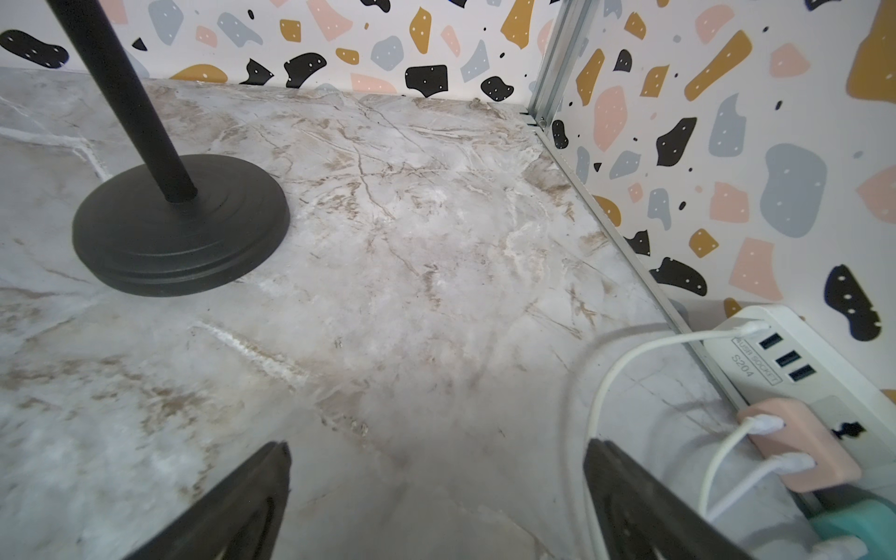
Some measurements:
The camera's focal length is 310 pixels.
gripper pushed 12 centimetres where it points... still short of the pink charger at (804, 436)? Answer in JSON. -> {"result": false}
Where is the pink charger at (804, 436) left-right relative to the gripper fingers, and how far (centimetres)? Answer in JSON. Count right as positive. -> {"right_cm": 18.9}
